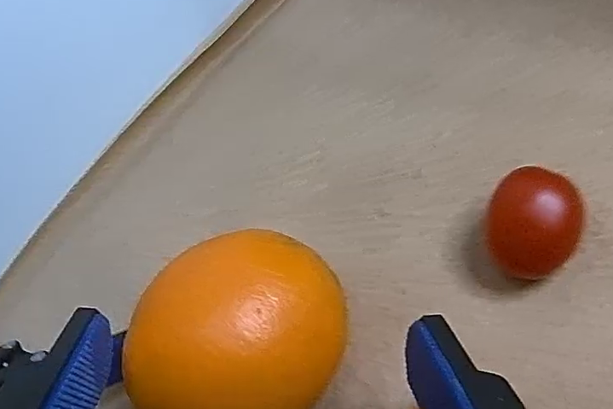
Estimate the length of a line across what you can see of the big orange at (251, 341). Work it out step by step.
Real size ≈ 6.2 cm
Endpoints: (132, 315), (339, 361)
Size in pixels = √((339 - 132)² + (361 - 315)²) = 212 px
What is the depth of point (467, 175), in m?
0.17
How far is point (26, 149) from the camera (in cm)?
25.6
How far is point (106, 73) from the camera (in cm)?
26.1
